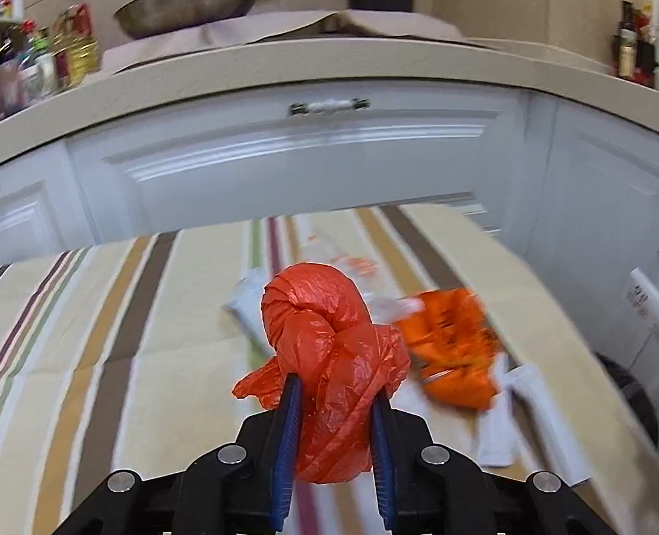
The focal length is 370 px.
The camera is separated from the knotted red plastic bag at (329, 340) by 12.7 centimeters.
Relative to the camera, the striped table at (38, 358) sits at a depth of 25.5 centimeters.
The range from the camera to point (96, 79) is 37.7 centimeters.
